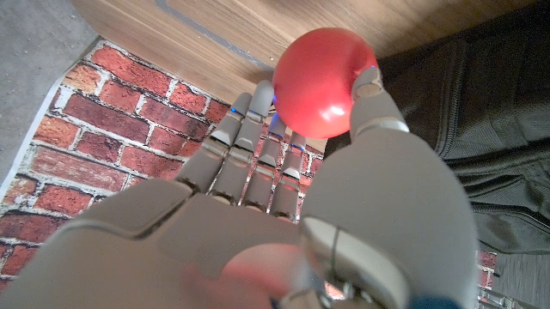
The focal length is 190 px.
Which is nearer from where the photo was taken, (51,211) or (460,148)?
(460,148)

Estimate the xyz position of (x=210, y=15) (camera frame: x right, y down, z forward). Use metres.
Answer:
(-0.099, -0.196, 0.279)

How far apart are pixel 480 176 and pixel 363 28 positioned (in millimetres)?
175

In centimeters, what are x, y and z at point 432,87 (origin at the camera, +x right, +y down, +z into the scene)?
(13.0, -5.8, 16.1)

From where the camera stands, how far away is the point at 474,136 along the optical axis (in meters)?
0.14

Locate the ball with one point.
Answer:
(326,81)

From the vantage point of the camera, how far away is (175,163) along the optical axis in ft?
1.77

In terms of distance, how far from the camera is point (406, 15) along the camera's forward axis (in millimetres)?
184

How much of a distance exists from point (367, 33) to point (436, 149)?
14.0 centimetres

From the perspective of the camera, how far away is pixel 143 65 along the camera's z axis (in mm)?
523

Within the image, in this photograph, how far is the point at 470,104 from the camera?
14.0 cm

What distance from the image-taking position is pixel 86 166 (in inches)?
19.12

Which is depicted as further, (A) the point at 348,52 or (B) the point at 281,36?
(B) the point at 281,36

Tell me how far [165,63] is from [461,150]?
583 mm

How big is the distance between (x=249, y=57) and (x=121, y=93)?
410mm

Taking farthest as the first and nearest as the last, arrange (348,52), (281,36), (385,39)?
1. (281,36)
2. (385,39)
3. (348,52)

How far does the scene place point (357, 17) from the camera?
0.20 metres

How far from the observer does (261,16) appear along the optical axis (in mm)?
247
